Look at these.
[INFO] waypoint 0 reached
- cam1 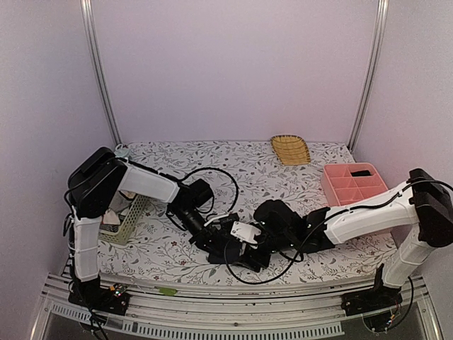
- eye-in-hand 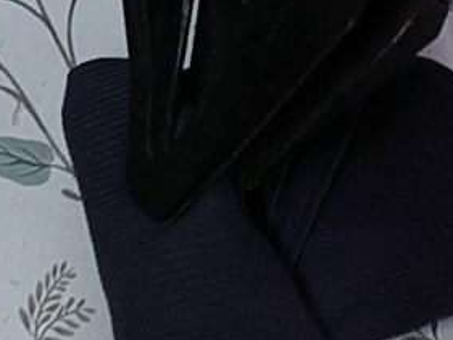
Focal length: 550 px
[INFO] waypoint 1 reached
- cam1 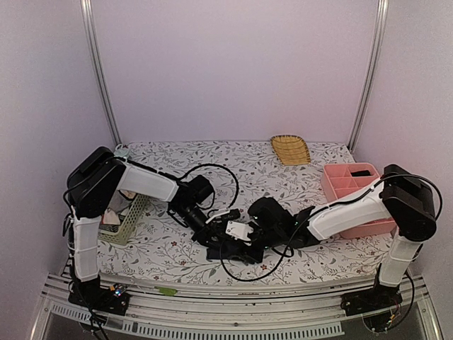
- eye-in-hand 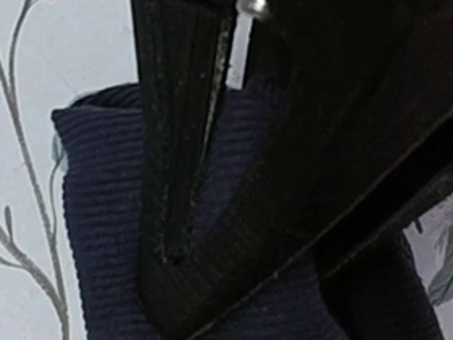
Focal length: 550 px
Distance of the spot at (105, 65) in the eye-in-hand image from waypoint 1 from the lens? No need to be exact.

14 centimeters from the camera.

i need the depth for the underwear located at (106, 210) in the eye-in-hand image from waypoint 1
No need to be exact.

That's 11 centimeters.

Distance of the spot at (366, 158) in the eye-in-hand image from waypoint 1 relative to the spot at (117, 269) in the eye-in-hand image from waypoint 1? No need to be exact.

I get 6 centimeters.

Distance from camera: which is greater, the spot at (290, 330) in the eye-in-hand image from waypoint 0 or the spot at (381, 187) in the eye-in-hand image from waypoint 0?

The spot at (381, 187) in the eye-in-hand image from waypoint 0, I'd say.

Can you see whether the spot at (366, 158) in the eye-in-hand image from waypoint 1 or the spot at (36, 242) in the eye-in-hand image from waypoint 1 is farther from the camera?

It would be the spot at (36, 242) in the eye-in-hand image from waypoint 1.

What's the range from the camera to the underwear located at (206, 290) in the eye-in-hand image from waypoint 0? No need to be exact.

Maybe 12 centimeters.

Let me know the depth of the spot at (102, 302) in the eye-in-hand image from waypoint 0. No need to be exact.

It's roughly 16 centimeters from the lens.

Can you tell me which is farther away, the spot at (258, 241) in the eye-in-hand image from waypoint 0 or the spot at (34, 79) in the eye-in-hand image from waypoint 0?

the spot at (34, 79) in the eye-in-hand image from waypoint 0

